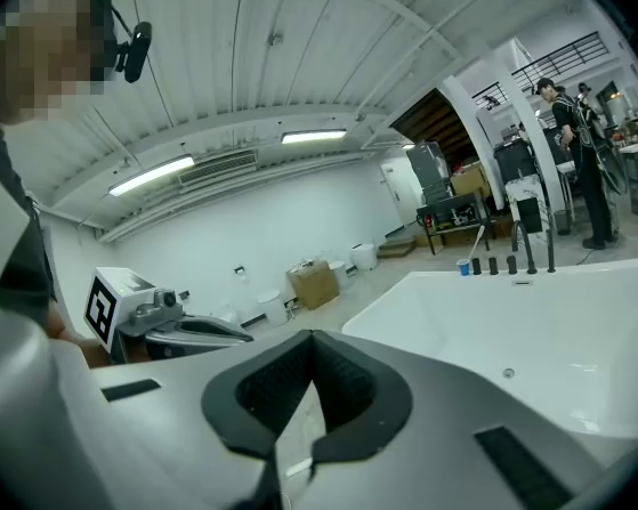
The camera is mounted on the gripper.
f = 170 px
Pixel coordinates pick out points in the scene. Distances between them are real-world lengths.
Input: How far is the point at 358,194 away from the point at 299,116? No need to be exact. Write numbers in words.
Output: two hundred fifty-four centimetres
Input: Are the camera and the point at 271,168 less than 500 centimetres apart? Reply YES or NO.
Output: YES
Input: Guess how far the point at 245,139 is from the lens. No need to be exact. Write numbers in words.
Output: two hundred twenty-one centimetres
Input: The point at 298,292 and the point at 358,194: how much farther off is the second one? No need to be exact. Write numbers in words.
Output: one hundred ten centimetres
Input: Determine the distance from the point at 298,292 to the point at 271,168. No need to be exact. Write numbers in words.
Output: two hundred thirty-eight centimetres
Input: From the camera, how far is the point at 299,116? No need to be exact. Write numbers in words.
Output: one hundred ninety-three centimetres
